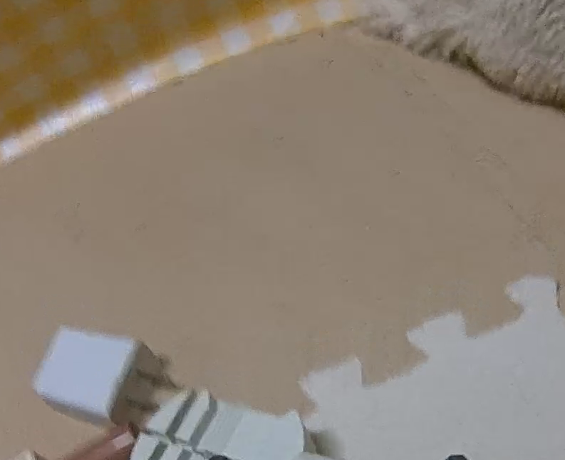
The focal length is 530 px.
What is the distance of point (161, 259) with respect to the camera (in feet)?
0.88

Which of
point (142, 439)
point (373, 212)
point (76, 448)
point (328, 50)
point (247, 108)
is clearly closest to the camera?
point (142, 439)

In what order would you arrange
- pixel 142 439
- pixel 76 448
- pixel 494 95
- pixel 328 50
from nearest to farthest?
pixel 142 439 → pixel 76 448 → pixel 494 95 → pixel 328 50

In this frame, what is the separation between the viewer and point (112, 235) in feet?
0.96

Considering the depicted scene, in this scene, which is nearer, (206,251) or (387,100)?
(206,251)

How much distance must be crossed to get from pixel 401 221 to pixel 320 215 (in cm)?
4.0

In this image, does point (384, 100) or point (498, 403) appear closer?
point (498, 403)

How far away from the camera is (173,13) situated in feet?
1.20

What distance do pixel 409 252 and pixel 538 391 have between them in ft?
0.28

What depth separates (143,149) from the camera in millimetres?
343

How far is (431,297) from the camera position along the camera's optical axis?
0.707 ft

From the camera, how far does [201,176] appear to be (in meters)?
0.31

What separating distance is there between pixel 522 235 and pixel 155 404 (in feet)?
0.59

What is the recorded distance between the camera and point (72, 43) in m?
0.35

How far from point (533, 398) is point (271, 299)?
4.69 inches

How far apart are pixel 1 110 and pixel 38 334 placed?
20.4cm

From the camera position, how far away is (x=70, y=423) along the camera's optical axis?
0.21 meters

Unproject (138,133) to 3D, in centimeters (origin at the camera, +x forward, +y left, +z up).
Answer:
(35.9, 10.0, 7.0)

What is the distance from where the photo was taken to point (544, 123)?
0.913ft

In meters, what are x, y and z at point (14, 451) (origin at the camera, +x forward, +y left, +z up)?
(0.211, 0.130, -0.097)

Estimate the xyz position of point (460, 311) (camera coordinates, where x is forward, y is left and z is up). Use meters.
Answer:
(0.208, -0.073, -0.032)

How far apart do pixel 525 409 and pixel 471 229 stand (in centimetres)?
9.2

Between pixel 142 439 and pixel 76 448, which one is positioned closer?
pixel 142 439
